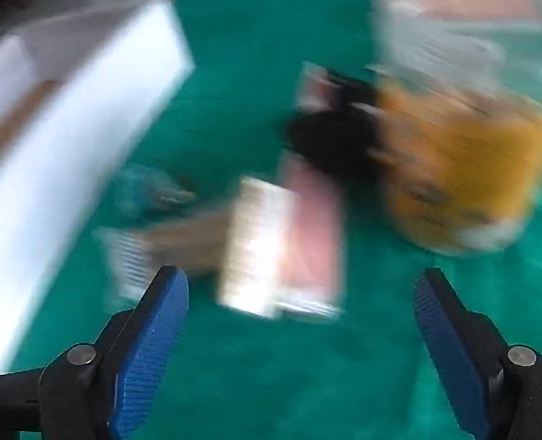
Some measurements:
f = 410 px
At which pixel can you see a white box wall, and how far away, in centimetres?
[92, 100], 33.2 centimetres
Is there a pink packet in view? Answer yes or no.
yes
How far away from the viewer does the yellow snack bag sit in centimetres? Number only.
18.3
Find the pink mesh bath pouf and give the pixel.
not in the image
